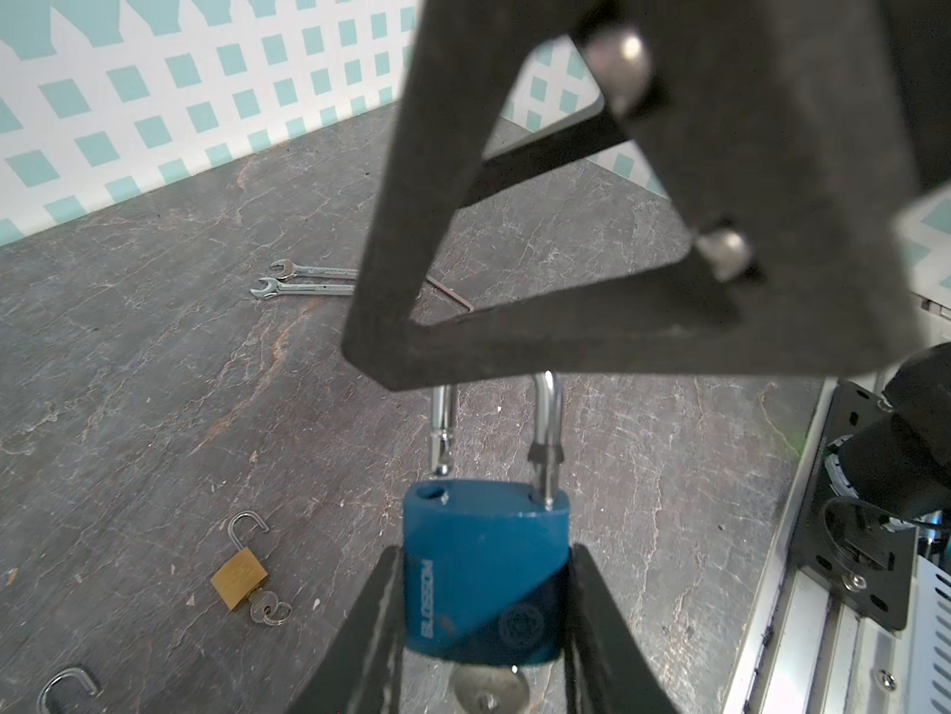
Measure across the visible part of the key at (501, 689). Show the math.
True size ~ 1.9 cm
Edge pixels: (450, 689), (529, 689)
Size in pixels = 529 - 450 = 79 px
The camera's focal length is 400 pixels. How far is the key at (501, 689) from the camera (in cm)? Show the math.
Distance from the camera = focal length * true size / size in pixels = 400 * 1.9 / 79 = 9.6 cm
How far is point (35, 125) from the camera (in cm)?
41.3
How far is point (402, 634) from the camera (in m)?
0.087
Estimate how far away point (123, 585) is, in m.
0.249
